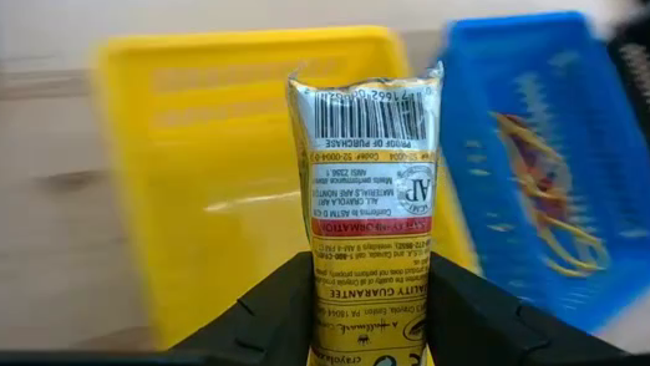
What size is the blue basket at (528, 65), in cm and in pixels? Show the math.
Physical span ≈ 15.1 cm
Opposite edges: (487, 18), (609, 317)
Span in pixels = √((609 − 487)² + (317 − 18)²) = 323 px
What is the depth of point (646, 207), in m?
0.222
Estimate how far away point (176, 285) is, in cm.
15.9
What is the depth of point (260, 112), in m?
0.173
